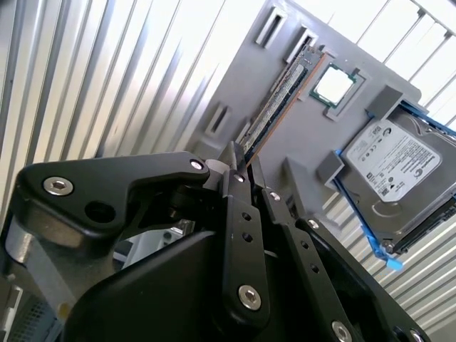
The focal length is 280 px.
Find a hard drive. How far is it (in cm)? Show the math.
Location: (397, 174)
Edge pixels: (357, 210), (452, 136)
Apparent size = sqrt((452 - 357)^2 + (210 - 136)^2) = 120 px
Real size ≈ 10.4 cm
Depth = focal length * real size / apparent size = 280 * 10.4 / 120 = 24.3 cm
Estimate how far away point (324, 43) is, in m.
0.291
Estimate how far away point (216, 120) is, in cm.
32.6
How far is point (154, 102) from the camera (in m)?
0.332
